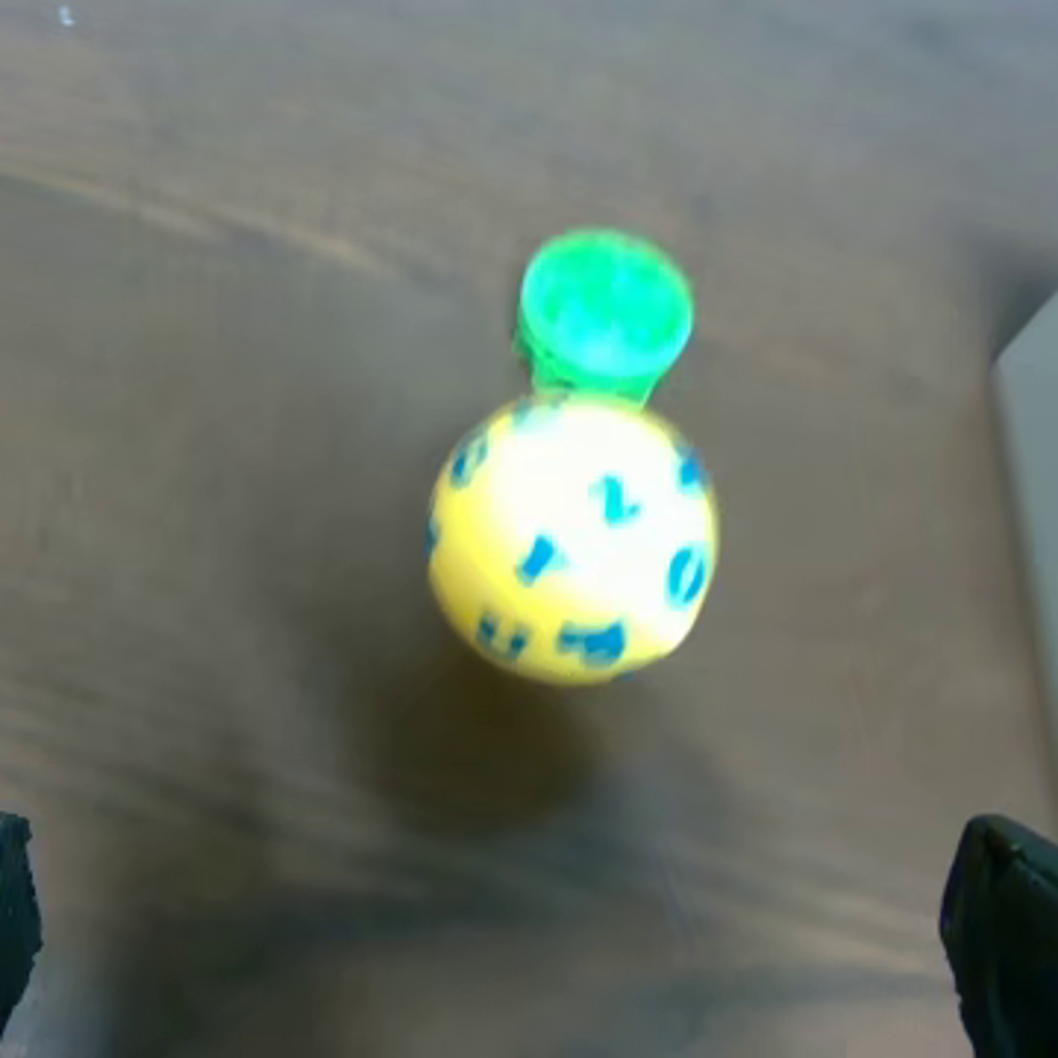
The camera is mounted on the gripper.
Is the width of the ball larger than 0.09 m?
nope
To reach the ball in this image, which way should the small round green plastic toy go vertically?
down
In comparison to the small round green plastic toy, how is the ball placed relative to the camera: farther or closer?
closer
